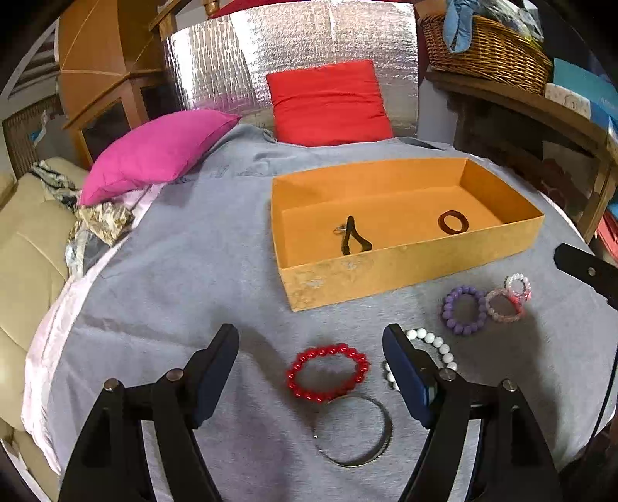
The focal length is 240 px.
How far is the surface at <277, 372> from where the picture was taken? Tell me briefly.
The estimated depth of the surface at <277, 372> from the camera is 198 mm.
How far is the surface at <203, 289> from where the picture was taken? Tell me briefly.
The estimated depth of the surface at <203, 289> from the camera is 282 mm.
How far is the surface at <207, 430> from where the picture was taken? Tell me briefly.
The estimated depth of the surface at <207, 430> from the camera is 159 mm.
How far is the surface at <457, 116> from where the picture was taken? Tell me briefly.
The estimated depth of the surface at <457, 116> from the camera is 785 mm.
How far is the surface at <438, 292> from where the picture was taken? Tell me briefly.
The estimated depth of the surface at <438, 292> from the camera is 227 mm.
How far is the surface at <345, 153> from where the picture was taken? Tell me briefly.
The estimated depth of the surface at <345, 153> from the camera is 547 mm.
